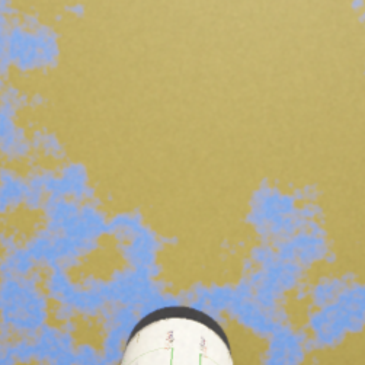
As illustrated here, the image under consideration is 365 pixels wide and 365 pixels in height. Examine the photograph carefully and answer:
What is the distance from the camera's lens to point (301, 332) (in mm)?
260

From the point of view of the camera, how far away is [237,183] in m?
0.250

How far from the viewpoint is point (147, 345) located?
0.224 meters

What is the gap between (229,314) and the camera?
10.23 inches

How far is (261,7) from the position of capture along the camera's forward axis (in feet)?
0.782

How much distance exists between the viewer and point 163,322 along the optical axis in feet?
0.796

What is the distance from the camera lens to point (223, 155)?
0.248 metres
